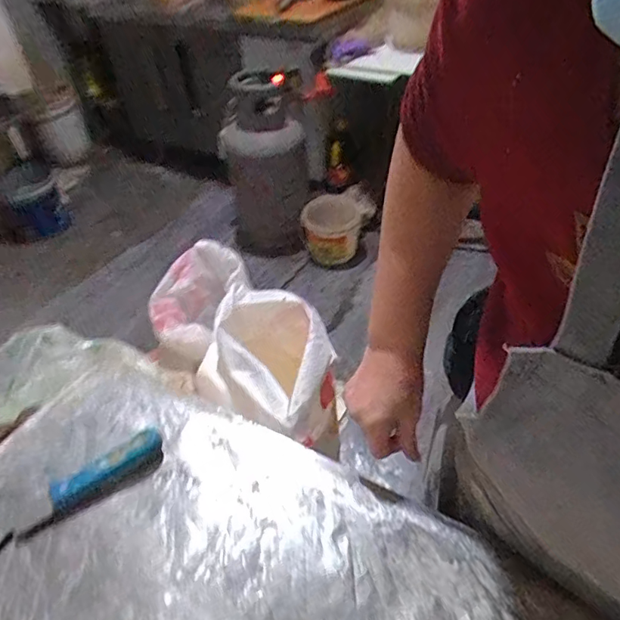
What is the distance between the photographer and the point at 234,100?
5.168ft

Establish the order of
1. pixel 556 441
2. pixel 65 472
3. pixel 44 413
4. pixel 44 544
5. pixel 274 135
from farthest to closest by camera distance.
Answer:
1. pixel 274 135
2. pixel 44 413
3. pixel 65 472
4. pixel 44 544
5. pixel 556 441

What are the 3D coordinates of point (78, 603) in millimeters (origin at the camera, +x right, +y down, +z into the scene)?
(-197, 249, 412)

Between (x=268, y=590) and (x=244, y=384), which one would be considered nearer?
(x=268, y=590)

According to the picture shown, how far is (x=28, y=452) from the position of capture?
0.516 meters

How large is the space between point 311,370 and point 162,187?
2.006m

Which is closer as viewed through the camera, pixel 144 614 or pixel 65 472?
pixel 144 614

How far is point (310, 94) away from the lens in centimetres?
170.3

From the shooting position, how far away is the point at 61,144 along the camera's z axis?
2158 millimetres

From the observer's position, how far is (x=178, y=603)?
40.7 centimetres

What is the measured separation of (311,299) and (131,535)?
1400 mm

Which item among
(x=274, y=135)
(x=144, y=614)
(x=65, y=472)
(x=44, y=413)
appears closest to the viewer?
(x=144, y=614)

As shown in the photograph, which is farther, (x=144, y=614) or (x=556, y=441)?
(x=144, y=614)

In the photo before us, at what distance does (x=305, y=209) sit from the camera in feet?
6.216

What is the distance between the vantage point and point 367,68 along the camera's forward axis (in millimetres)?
1781

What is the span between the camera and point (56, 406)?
564mm

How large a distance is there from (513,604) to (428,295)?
269 millimetres

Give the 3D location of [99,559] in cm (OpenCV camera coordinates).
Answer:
(-18.8, 22.4, 43.5)

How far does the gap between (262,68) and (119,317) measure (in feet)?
3.440

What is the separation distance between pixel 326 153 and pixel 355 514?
5.461 ft

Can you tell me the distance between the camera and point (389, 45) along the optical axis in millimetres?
1779

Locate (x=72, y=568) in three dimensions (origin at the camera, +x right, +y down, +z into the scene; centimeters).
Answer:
(-21.1, 23.0, 43.3)

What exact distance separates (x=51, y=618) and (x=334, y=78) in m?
1.733
